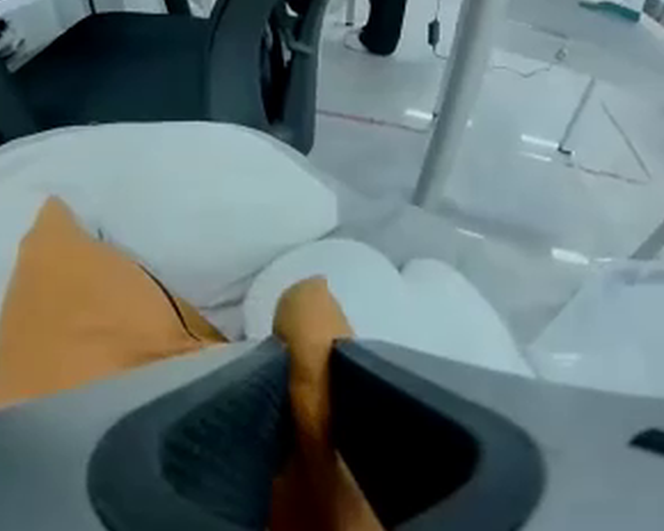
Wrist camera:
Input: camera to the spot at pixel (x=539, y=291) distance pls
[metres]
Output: The depth is 0.825 metres.
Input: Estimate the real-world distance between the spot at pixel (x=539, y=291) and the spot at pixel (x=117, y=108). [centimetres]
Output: That's roughly 97.2 centimetres.
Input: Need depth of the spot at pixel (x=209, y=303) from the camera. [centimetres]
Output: 35.7 centimetres or so.
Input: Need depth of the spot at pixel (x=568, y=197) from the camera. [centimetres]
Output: About 102.0 centimetres from the camera.
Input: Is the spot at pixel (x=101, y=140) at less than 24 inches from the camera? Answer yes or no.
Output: yes
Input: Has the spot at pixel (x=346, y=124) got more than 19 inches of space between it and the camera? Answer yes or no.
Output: yes
